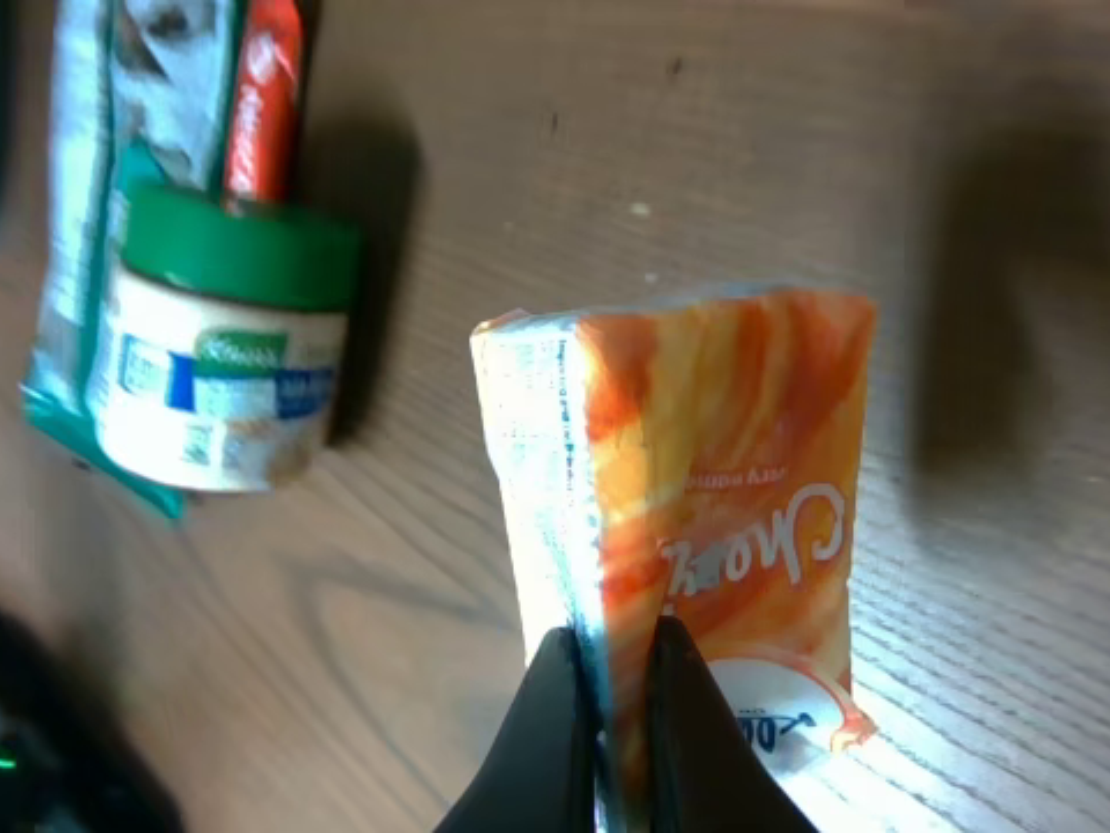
If both were the same real size, which would look smaller in the photo: the small orange-edged packet @ (671, 413) or the orange packet @ (267, 84)?
Answer: the orange packet
Dragging both straight at the camera, does the orange packet @ (267, 84) reach it before the small orange-edged packet @ (671, 413)?
Answer: no
To lose sight of the orange packet @ (267, 84) as quickly as possible by panning, which way should the camera go, right or left?
Answer: right
Cropping steadily from the left border, which object starts losing pixels first: the green lid @ (262, 255) or the small orange-edged packet @ (671, 413)?
Answer: the green lid
If the orange packet @ (267, 84) is struck on the side facing toward the small orange-edged packet @ (671, 413), which way does it get knocked from the camera's view, right or left?
Answer: left
Splitting the photo down the middle, which half would be wrong to throw away if the green lid @ (262, 255) is needed, right or left?
Answer: left
